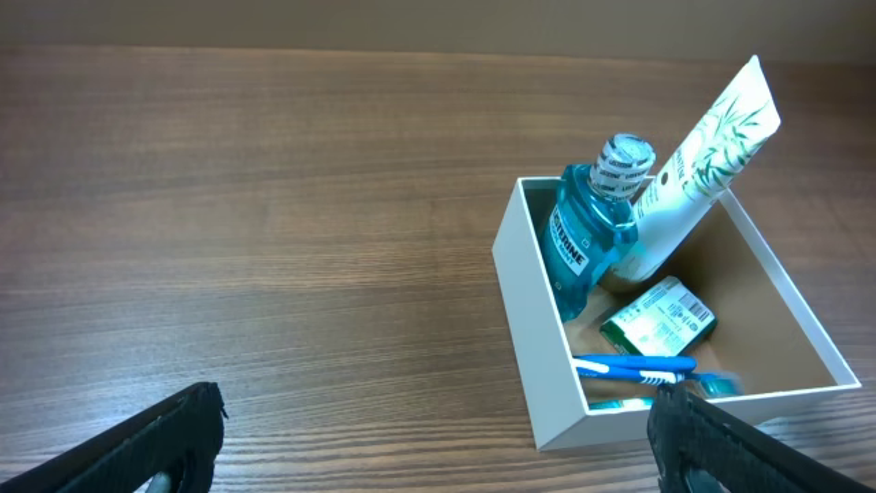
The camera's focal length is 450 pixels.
* **the box located at x=768, y=344 side relative to gripper (left/right):** right
* **gripper lateral delta to the mouthwash bottle located at x=591, y=233:** right: 10.5 cm
* **forward gap from fingertips along the tool axis to the box located at x=768, y=344:** 20.0 cm
